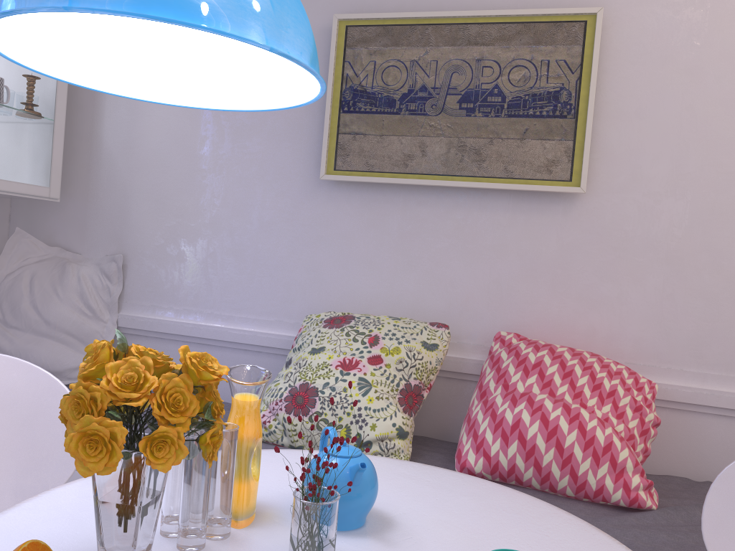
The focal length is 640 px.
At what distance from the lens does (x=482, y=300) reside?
7.66ft

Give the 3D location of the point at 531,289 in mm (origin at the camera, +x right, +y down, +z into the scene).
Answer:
(589, 50, 2286)

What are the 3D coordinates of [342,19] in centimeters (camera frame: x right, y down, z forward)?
(-10, -97, 242)

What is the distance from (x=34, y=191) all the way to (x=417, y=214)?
5.07ft

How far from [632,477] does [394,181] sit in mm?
1259

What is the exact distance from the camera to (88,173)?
9.26 feet

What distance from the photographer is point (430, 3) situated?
7.83 feet

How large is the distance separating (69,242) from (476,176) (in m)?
1.83

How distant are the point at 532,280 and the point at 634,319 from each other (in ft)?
1.21

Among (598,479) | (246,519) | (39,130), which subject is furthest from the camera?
(39,130)

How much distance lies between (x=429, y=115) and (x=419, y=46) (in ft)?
0.83

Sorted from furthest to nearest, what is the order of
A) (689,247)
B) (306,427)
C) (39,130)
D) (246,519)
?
(39,130) → (689,247) → (306,427) → (246,519)

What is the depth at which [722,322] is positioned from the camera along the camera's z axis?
2113 mm

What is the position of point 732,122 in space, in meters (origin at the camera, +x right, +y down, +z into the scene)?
(1.21, -0.51, 2.10)

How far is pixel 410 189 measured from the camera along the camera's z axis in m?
2.41

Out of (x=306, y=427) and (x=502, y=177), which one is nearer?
(x=306, y=427)

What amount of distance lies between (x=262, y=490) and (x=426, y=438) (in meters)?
1.11

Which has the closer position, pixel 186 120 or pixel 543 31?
pixel 543 31

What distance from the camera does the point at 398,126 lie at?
2.36 metres

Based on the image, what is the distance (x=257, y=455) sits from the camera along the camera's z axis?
1.18 meters

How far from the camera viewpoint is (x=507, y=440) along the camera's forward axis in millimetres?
1835

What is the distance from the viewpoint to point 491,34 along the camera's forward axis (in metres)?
2.26

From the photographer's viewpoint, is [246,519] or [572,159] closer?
[246,519]
